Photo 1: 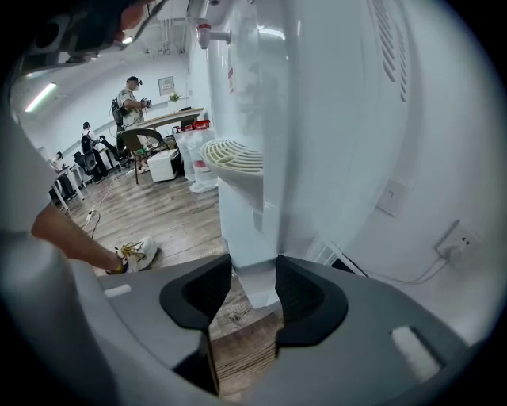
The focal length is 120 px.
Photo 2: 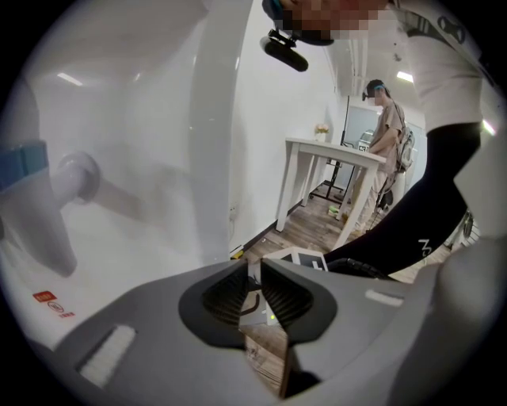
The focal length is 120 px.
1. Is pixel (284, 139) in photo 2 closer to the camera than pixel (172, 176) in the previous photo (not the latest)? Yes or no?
Yes
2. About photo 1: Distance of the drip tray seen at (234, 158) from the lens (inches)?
4.8
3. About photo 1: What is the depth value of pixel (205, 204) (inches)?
30.3
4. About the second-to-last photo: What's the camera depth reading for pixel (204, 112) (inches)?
58.0
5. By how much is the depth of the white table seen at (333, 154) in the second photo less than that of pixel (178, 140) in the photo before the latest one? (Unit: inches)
12.0
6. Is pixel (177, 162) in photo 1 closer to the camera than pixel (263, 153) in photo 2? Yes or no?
No
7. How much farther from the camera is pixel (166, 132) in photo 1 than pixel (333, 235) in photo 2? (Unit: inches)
67.8
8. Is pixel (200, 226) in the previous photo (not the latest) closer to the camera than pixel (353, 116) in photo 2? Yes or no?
Yes
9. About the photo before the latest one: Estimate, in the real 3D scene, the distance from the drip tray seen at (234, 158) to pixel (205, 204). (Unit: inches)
28.4
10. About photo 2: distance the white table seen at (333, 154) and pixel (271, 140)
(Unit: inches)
14.5
